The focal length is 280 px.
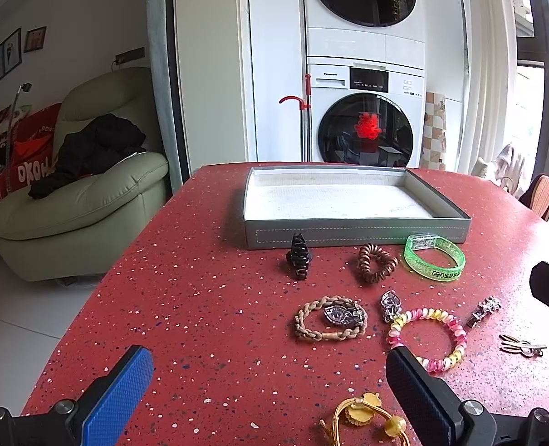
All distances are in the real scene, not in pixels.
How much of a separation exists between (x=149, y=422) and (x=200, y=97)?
1.12 m

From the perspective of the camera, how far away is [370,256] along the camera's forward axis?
0.952 ft

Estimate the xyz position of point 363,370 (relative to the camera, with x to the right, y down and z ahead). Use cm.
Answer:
(6.3, 10.0, 16.8)

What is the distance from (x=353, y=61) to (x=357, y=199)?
1062mm

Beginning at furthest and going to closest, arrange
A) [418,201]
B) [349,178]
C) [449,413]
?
[349,178]
[418,201]
[449,413]

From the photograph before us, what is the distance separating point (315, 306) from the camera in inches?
8.73

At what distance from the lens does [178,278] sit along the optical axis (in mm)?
272

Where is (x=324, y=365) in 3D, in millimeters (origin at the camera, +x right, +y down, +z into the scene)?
(35, 98, 174)

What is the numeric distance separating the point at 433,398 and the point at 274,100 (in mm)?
1409

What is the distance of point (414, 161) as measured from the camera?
1.34 meters

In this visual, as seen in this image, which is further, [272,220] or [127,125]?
[127,125]

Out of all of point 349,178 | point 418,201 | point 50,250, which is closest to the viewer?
point 418,201

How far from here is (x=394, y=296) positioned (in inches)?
8.87

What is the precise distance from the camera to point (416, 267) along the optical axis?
263 mm

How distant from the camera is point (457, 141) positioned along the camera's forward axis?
1389 millimetres

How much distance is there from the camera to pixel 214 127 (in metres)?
1.08

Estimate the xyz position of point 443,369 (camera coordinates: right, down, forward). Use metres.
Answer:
(0.123, 0.099, 0.153)

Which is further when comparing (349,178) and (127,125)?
(127,125)

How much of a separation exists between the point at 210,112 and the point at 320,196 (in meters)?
0.81

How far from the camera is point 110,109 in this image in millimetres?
1287

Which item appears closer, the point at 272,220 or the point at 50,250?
the point at 272,220

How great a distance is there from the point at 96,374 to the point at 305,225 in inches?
9.64

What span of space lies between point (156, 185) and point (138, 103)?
0.61 metres
